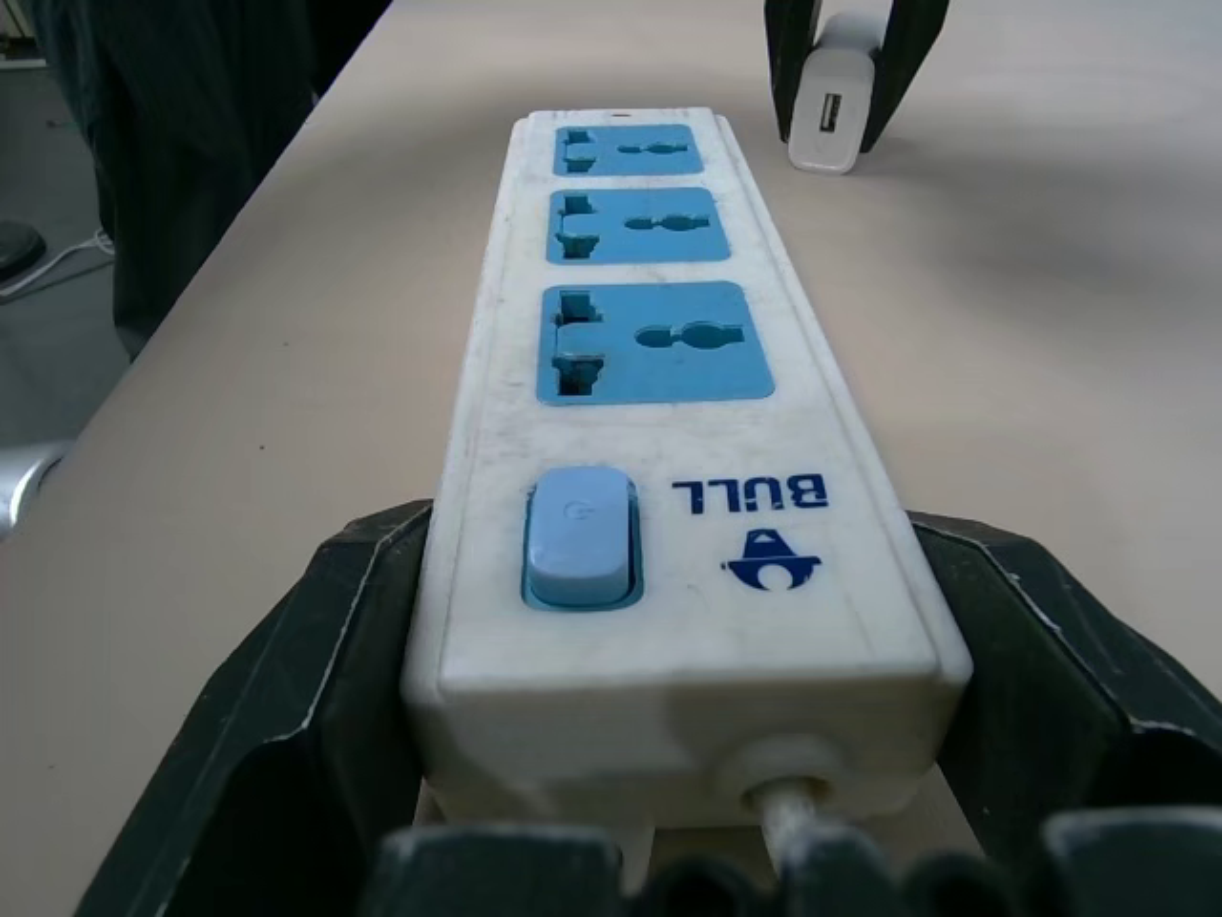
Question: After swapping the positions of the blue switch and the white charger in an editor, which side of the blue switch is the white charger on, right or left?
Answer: left

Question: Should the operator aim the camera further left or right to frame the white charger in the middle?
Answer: right

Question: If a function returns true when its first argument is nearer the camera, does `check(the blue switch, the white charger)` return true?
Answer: yes

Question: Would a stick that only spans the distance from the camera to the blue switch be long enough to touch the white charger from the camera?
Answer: no

